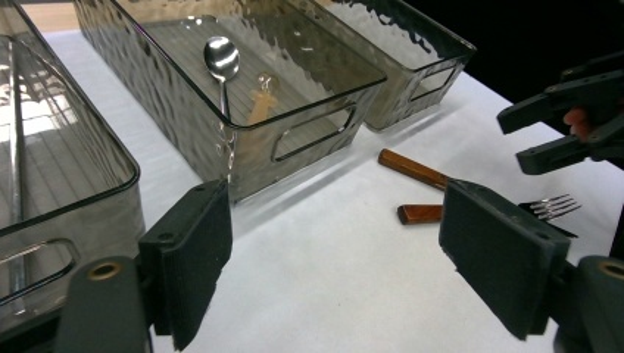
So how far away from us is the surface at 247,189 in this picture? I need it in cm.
23.0

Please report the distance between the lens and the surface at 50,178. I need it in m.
0.205

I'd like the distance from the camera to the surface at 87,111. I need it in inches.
6.4

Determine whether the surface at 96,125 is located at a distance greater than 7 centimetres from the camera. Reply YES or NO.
YES

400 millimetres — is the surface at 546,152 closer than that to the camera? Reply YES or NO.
YES

